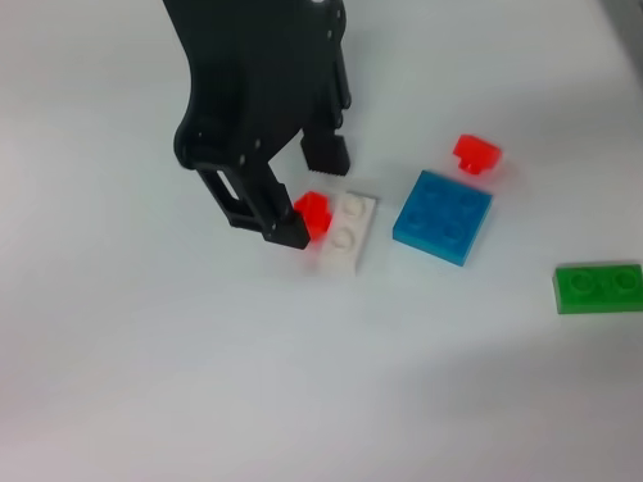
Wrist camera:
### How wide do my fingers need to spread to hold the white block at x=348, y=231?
1.5 centimetres

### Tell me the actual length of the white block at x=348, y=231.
3.3 centimetres

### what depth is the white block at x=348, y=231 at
32.4 centimetres

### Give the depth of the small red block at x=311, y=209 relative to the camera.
32.5 centimetres

